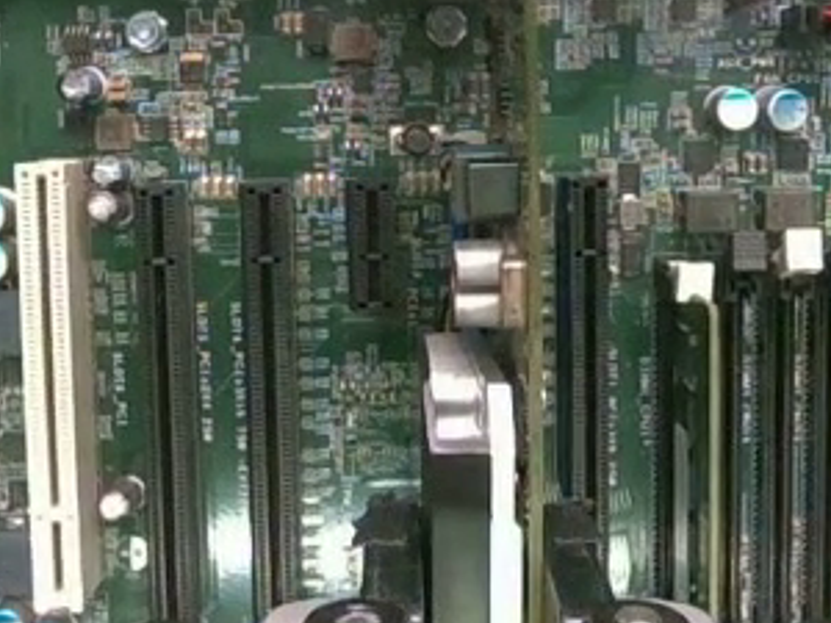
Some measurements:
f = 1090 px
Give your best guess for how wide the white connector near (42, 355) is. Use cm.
1.4 centimetres

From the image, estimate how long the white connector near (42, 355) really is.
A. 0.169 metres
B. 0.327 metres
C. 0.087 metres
C

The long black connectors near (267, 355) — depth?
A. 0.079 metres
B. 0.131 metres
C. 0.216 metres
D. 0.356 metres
C

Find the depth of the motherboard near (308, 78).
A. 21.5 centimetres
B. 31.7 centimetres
A

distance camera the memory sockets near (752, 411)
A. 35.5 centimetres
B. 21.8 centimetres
B

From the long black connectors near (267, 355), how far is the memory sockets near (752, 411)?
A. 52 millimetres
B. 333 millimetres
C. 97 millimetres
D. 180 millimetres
C

